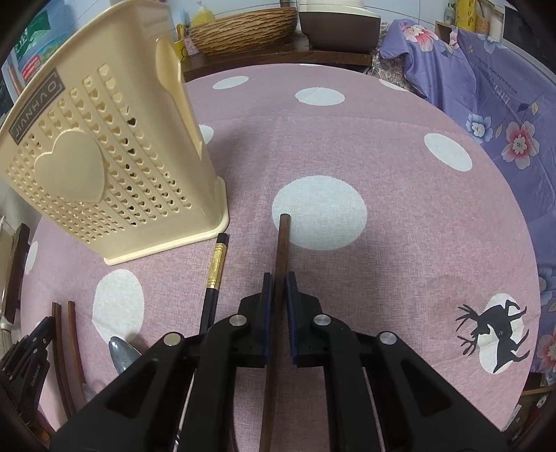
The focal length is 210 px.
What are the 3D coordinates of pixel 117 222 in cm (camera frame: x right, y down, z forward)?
(-10.9, -0.2, 11.5)

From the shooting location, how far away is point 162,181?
10.2 centimetres

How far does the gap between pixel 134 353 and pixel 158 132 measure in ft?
0.43

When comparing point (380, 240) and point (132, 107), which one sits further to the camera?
point (380, 240)

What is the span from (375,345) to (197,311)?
0.362 feet

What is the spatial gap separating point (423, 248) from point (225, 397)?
15.1 centimetres

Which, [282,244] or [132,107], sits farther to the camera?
[282,244]

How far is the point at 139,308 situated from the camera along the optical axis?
129mm

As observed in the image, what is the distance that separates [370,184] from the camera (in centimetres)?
16.5

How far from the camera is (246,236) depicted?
152 millimetres

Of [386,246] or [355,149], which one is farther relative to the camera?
[355,149]

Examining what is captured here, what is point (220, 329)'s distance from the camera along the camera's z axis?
0.07 metres

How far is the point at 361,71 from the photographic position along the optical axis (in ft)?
1.56

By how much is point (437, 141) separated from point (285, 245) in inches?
8.93

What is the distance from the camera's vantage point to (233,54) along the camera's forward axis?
19.76 inches

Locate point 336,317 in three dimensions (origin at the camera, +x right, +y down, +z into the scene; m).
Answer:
(0.035, 0.055, 0.115)

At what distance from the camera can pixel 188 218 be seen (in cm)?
13.5

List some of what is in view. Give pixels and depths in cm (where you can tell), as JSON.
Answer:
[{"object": "gold band", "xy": [217, 268]}, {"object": "dark brown chopstick", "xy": [282, 243], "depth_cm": 14.1}, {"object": "metal spoon", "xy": [121, 349], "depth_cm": 9.4}, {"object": "wicker basket", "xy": [243, 31]}, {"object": "cream perforated utensil holder", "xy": [105, 156], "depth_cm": 7.5}]
